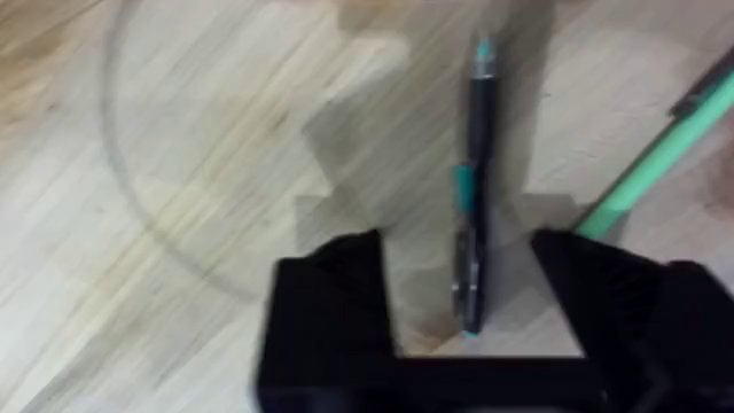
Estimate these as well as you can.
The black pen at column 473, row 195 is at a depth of 19.5 cm.
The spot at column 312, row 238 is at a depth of 21.0 cm.
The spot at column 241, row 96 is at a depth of 18.6 cm.
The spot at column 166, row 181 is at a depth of 20.1 cm.
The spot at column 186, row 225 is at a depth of 20.9 cm.
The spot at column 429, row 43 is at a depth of 17.6 cm.
